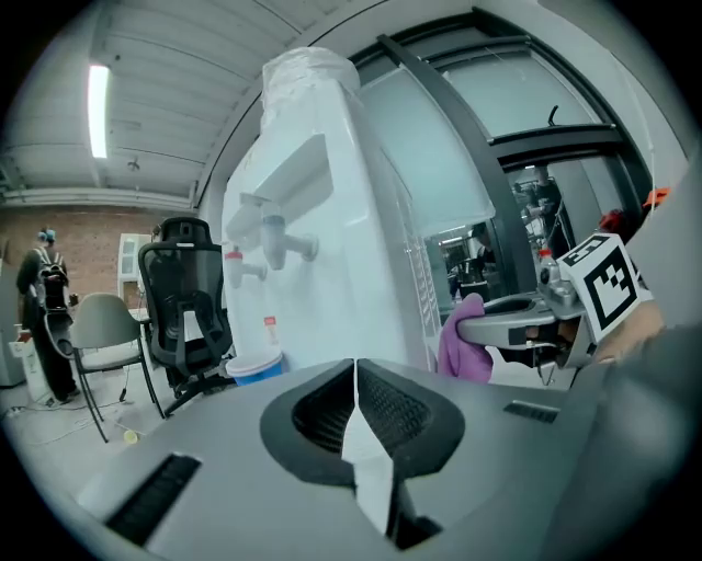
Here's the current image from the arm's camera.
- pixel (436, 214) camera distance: 67 centimeters
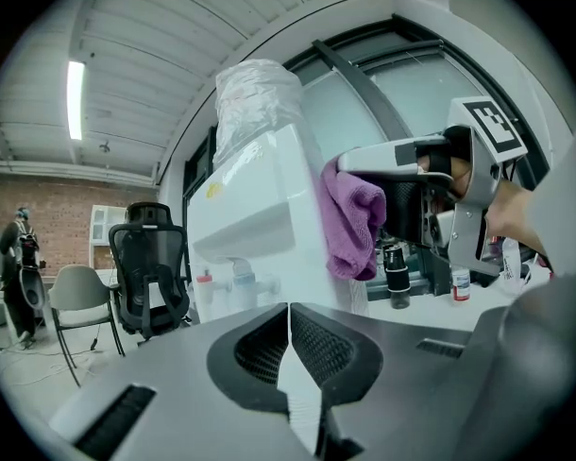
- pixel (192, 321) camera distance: 96 centimeters
